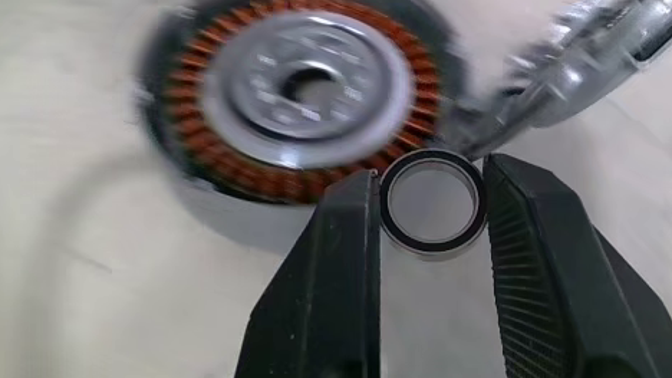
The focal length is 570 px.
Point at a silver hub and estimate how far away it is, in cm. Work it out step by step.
Position in the image: (309, 89)
Edges: (203, 89), (412, 89)
Size in pixels = 412 - 203 = 209 px
Actual size: about 5.9 cm
Distance = focal length * actual size / size in pixels = 570 * 5.9 / 209 = 16.1 cm
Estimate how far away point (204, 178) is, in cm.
15.1
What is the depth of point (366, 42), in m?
0.168
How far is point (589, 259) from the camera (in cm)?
6.7
